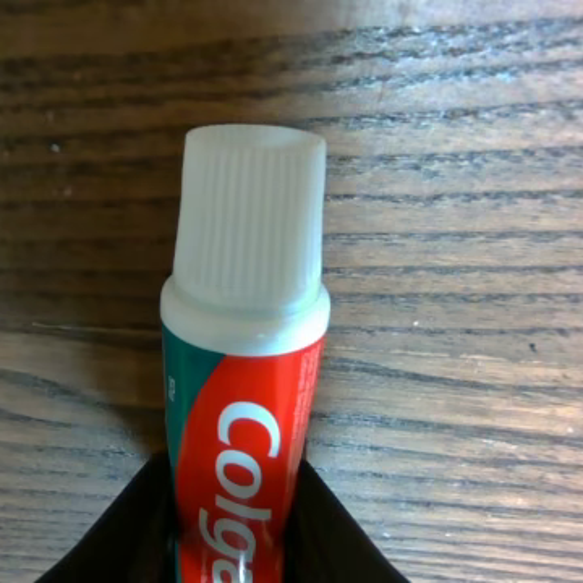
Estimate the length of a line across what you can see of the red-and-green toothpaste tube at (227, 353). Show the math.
Physical span ≈ 2.0 cm
Endpoints: (164, 353), (319, 353)
Apparent span = 319 − 164 = 155 px
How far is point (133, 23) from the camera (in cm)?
6.7
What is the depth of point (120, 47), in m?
0.068
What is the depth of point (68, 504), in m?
0.100
